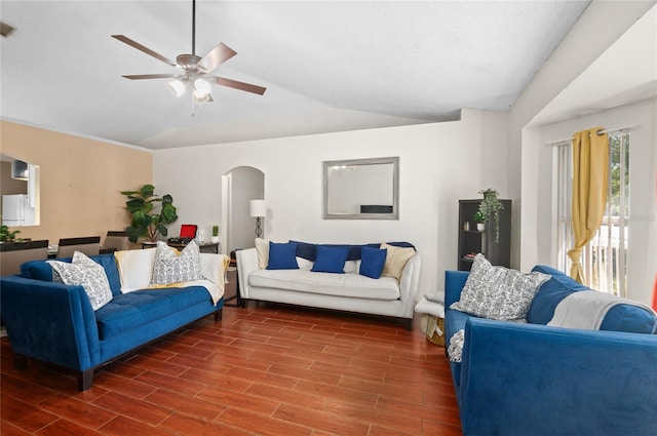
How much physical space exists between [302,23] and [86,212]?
4.98 m

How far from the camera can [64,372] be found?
7.63ft

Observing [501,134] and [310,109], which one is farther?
[310,109]

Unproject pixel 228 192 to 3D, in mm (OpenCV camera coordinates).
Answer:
(-2016, -517, 6109)

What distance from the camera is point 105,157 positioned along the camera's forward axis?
5.44 m

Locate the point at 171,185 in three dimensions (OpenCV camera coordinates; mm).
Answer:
(-3071, -644, 5949)

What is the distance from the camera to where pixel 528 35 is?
2.24 meters

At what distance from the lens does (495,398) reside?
1364 millimetres

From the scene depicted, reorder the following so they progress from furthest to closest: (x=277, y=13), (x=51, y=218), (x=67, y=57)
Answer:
(x=51, y=218), (x=67, y=57), (x=277, y=13)

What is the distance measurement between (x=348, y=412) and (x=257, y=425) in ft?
1.81

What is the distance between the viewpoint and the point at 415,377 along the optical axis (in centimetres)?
231

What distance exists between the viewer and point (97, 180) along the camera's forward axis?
5.32 metres

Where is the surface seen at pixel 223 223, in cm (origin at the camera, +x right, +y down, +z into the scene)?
(-195, 9, 561)

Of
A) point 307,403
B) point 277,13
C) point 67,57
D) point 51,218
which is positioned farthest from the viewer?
point 51,218

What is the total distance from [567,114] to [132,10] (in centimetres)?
419

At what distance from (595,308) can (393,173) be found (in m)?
3.12

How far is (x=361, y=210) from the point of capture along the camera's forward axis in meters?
4.50

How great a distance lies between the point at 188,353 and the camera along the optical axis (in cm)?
266

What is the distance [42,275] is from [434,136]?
14.4 ft

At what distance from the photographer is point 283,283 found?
3.77 metres

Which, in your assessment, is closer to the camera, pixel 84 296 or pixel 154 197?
pixel 84 296

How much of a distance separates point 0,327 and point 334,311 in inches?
136

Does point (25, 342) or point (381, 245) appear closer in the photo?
point (25, 342)
